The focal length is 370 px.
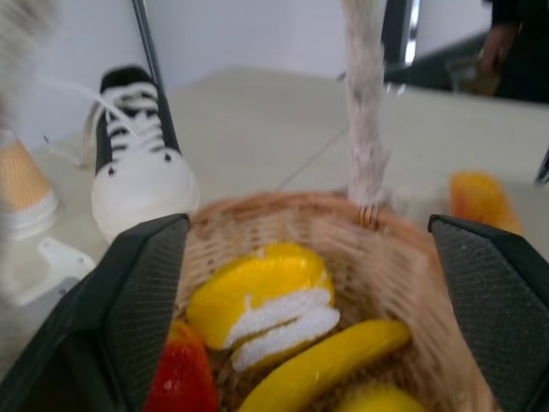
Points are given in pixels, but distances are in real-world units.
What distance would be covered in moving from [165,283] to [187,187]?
0.280 metres

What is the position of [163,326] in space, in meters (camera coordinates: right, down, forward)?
(-0.024, 0.027, 0.081)

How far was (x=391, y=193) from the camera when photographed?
0.219 m

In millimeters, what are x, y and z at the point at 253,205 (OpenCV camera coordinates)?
(-13, 0, 242)

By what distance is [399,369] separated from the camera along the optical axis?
0.704 ft

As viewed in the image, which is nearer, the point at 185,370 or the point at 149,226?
the point at 149,226

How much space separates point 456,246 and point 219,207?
173mm

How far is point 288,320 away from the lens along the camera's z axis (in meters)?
0.229

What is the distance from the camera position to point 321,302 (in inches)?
9.09

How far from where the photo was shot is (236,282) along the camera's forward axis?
23.6 cm

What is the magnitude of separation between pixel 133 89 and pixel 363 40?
300mm

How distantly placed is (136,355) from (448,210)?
1.191 feet

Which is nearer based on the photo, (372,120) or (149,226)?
(149,226)

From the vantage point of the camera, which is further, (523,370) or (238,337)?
(238,337)

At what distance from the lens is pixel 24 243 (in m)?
0.381

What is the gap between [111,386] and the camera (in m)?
0.062

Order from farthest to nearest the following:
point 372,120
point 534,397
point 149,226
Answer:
point 372,120
point 149,226
point 534,397

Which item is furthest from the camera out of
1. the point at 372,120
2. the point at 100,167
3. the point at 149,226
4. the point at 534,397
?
the point at 100,167

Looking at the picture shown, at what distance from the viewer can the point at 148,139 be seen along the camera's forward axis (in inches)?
14.42

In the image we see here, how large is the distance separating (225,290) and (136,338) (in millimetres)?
170

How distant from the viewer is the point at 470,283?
3.22 inches

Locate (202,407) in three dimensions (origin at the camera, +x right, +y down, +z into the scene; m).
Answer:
(-0.039, 0.110, 0.200)

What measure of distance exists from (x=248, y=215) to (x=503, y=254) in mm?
187
